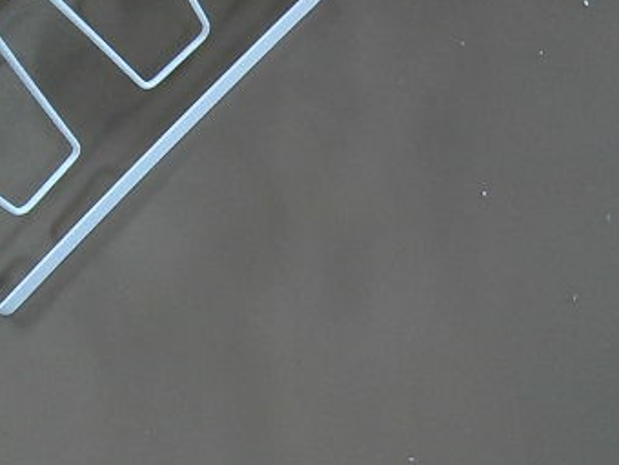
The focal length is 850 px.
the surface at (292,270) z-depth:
40.8 centimetres
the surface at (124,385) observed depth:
40.3 centimetres
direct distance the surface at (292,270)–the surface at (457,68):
12.9 centimetres
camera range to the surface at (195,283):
41.1 centimetres
